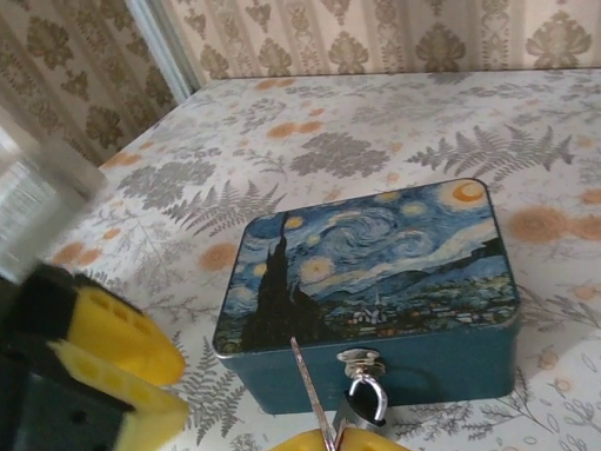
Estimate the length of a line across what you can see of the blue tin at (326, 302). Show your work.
Physical span ≈ 17.2 cm
Edge pixels: (220, 313), (514, 284)
Span in pixels = √((514 − 220)² + (313 − 284)²) = 295 px
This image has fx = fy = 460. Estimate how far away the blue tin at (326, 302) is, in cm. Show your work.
Distance from the camera = focal length × physical span ÷ span in pixels = 460 × 17.2 ÷ 295 = 26.8 cm
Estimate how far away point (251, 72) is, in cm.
79.1
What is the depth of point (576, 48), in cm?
51.6
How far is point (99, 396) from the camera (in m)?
0.166
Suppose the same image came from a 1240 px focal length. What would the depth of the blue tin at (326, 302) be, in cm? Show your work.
Distance from the camera = focal length × physical span ÷ span in pixels = 1240 × 17.2 ÷ 295 = 72.3 cm
